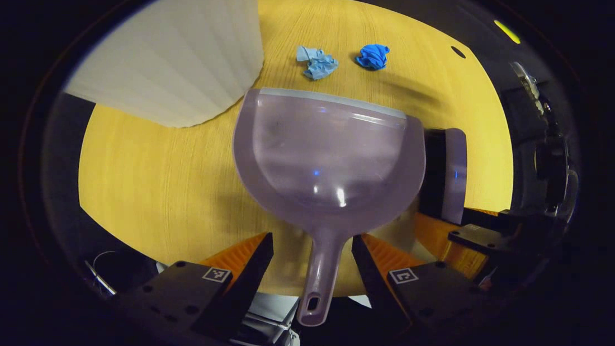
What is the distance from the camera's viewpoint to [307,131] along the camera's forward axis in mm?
148

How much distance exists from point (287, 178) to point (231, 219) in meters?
0.082

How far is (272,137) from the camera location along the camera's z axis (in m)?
0.148

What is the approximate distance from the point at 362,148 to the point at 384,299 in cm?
13.1

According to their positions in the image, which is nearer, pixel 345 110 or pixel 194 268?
pixel 194 268

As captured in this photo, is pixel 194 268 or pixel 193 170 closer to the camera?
pixel 194 268

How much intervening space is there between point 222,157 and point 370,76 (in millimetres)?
201

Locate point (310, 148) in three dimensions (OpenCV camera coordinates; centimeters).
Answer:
(0.3, -2.4, 15.0)

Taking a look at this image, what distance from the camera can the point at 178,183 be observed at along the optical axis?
0.169m

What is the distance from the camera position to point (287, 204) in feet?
0.465

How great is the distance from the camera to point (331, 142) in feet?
0.493

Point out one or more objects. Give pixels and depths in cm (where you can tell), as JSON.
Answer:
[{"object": "translucent lilac dustpan", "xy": [329, 153], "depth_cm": 15.1}, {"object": "yellow wooden desktop", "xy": [150, 181]}, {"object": "white ribbed garbage bin", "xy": [178, 53]}]

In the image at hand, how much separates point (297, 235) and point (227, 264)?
0.308 feet

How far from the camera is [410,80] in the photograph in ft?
0.589

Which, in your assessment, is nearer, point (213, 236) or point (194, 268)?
point (194, 268)

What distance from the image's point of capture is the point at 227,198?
169 mm

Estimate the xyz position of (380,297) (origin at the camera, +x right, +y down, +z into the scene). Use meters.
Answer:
(0.038, 0.074, 0.066)

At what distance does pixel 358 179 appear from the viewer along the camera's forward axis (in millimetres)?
150
